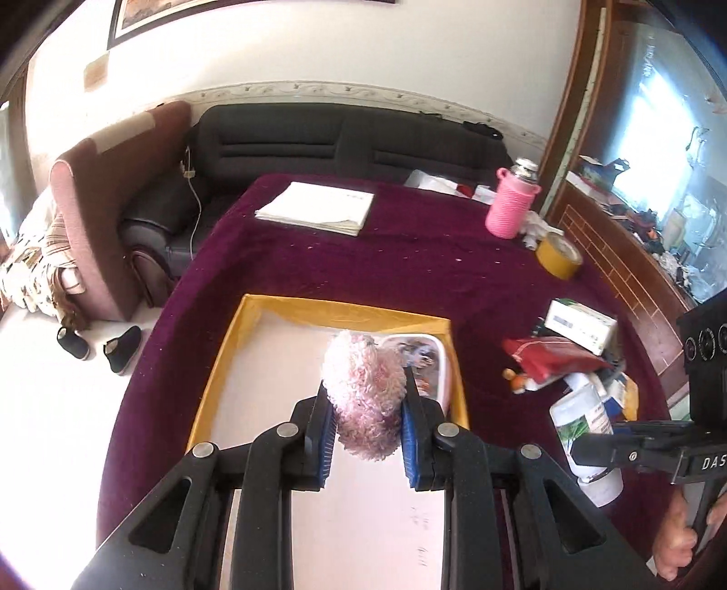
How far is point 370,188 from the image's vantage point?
0.598 m

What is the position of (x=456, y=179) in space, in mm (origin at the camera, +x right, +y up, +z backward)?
(495, 683, -1328)

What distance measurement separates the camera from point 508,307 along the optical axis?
0.389 meters

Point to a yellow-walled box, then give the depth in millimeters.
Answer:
(346, 313), 294 millimeters

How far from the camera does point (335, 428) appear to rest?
97 mm

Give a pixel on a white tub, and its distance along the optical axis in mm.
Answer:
(430,359), 252 mm

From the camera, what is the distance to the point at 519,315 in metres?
0.381

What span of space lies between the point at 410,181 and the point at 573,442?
125.6 centimetres

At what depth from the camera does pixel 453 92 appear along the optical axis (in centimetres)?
120.2

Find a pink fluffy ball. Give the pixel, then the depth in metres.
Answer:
[361,363], 0.103 metres

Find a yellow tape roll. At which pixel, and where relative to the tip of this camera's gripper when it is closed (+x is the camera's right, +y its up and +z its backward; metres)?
(557, 259), offset (0.399, 0.134, -0.341)

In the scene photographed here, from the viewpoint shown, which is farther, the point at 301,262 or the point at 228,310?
the point at 301,262

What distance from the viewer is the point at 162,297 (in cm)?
109.6

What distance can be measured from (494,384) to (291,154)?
4.420ft

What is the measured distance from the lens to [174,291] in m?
0.305

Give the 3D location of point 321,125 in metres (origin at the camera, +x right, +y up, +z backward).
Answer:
(-0.213, 0.901, -1.159)

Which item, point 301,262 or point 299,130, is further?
point 299,130

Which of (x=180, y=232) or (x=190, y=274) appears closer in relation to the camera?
(x=190, y=274)

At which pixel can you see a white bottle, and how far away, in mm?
(586, 422), 230 mm

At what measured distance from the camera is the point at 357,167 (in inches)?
49.37

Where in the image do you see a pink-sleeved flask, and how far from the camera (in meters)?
(509, 204), 0.490 meters

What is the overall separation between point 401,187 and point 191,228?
2.931 ft

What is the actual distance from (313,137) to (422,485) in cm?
145.3
